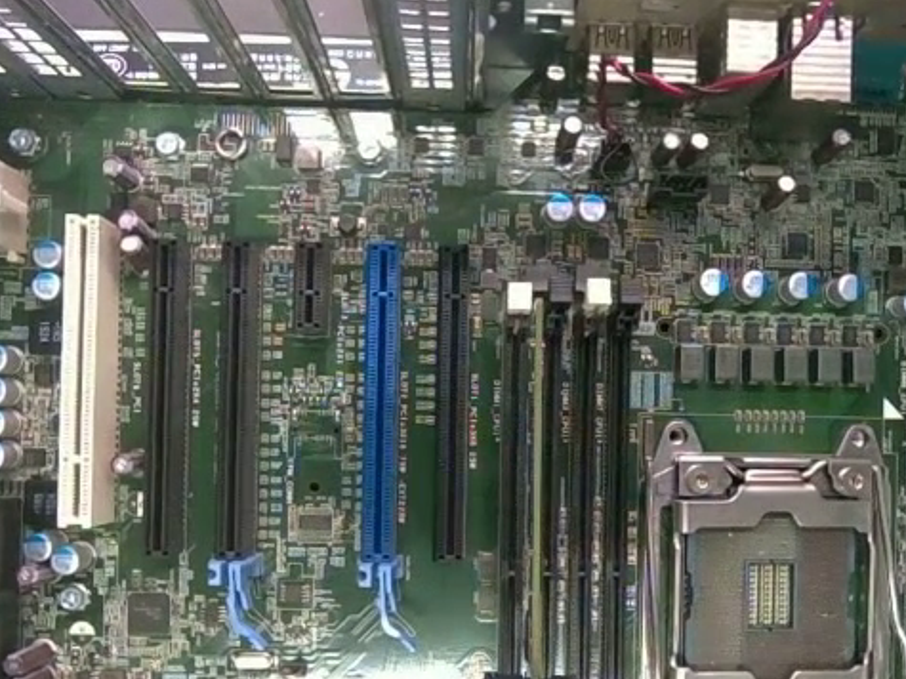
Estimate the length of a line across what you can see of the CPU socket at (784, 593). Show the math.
Actual span ≈ 7.8 cm
Edges: (639, 593), (897, 593)
Span in the image = 897 - 639 = 258 px
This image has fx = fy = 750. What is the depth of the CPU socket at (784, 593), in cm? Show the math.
Distance = focal length * actual span / span in the image = 750 * 7.8 / 258 = 22.7 cm
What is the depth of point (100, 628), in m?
0.21
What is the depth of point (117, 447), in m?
0.21
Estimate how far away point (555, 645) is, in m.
0.22
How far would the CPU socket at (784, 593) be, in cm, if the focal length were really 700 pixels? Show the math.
Distance = focal length * actual span / span in the image = 700 * 7.8 / 258 = 21.2 cm
